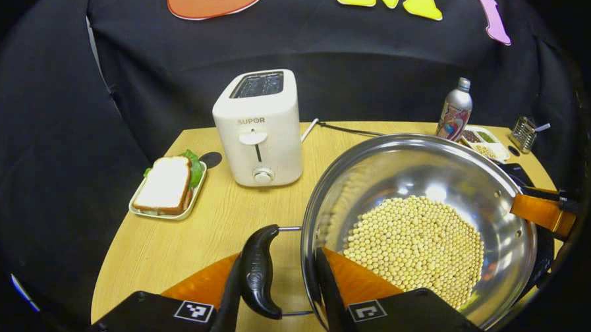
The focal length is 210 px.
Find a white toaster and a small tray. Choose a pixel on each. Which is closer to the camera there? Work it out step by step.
White toaster: pixel (253, 112), depth ≈ 25.4 cm
Small tray: pixel (151, 214), depth ≈ 28.9 cm
Depths: 25.4 < 28.9
Closer to the camera: white toaster
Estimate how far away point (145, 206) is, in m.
0.282
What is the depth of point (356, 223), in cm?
20.9
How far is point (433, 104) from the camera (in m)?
0.553
